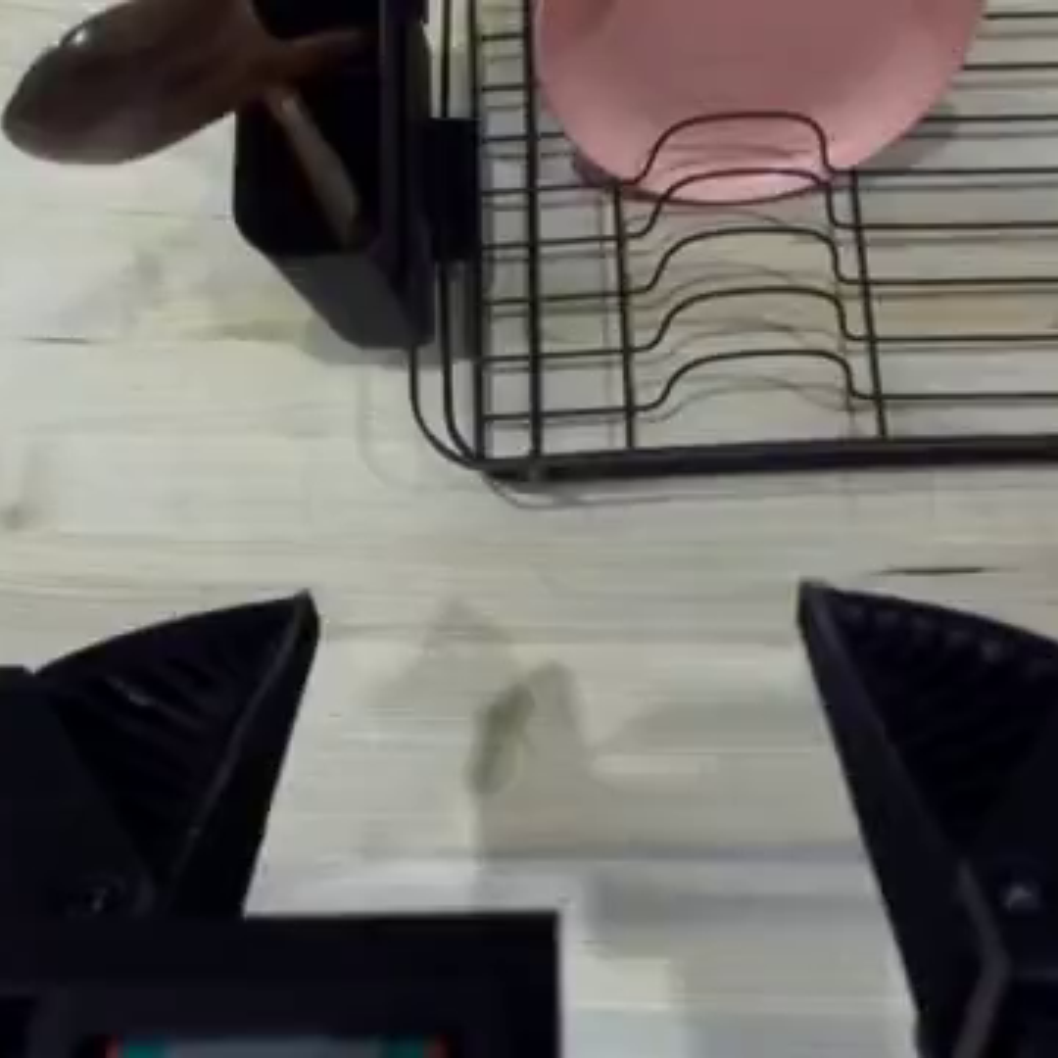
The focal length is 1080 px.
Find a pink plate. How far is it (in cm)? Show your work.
Position in the image: (683, 77)
Endpoints: (548, 101), (936, 101)
Apparent size = 936 − 548 = 388 px
Actual size ≈ 16.5 cm
Depth = focal length × actual size ÷ apparent size = 1080 × 16.5 ÷ 388 = 45.9 cm
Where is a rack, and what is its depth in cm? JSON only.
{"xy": [1053, 292], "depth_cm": 49.4}
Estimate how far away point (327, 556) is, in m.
0.473
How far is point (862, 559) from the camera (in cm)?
46.9
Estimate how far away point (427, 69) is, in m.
0.476
